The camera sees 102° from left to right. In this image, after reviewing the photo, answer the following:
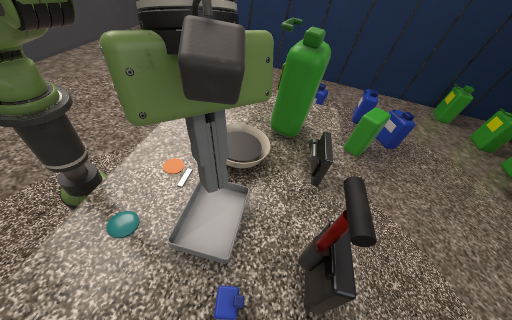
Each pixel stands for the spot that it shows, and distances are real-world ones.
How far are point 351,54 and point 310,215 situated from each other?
10.355 ft

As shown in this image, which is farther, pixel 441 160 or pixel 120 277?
pixel 441 160

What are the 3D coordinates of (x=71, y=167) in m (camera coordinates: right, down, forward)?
(-0.561, 0.023, 0.636)

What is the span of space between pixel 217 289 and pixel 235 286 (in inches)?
1.45

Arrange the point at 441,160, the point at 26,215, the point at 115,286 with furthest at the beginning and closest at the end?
the point at 441,160, the point at 26,215, the point at 115,286

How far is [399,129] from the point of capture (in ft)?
6.805

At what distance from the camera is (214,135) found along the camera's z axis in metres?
0.175

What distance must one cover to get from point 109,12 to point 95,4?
0.803 feet

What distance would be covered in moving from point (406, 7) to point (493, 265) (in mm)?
2794

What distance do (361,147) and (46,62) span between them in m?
3.549

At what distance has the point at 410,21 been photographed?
2.604 meters

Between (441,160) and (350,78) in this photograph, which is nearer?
(441,160)

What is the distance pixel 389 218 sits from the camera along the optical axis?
1624 mm

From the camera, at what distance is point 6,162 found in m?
1.432

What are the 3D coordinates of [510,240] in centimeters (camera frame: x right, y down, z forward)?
(202.6, 64.1, 166.4)

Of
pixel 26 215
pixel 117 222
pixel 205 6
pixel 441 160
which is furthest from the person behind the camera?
pixel 441 160

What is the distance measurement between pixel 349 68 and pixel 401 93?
905 millimetres

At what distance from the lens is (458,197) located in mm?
1916

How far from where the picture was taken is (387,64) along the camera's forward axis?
297.2 centimetres

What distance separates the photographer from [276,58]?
322.6 centimetres

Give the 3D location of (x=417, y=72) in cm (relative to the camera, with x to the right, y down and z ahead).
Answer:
(228.7, -123.9, 296.1)

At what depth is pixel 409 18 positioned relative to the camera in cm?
258.3

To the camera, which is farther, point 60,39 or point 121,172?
point 60,39
